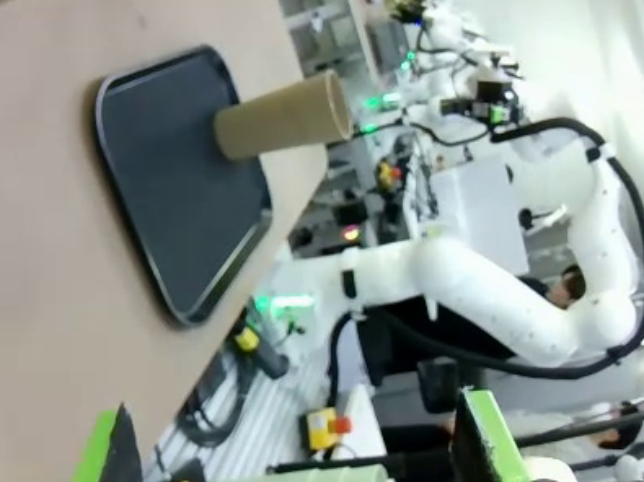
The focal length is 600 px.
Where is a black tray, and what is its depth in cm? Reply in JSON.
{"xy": [196, 209], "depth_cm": 66.5}
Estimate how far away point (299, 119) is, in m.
0.69
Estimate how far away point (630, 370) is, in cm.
337.1
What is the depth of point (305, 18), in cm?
233.7
